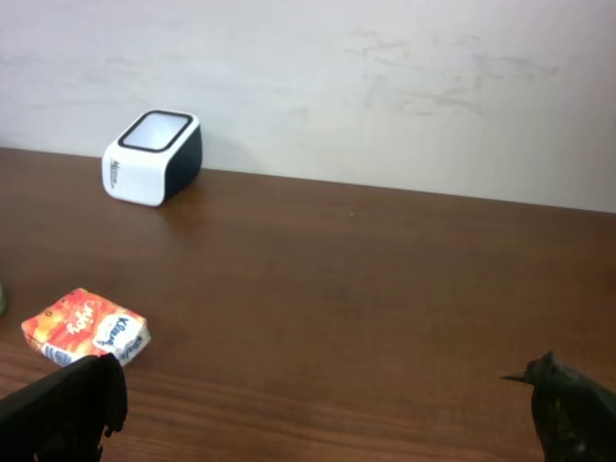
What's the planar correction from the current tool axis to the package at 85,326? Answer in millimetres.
Left 168mm; down 116mm
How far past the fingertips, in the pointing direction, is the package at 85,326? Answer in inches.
6.7in
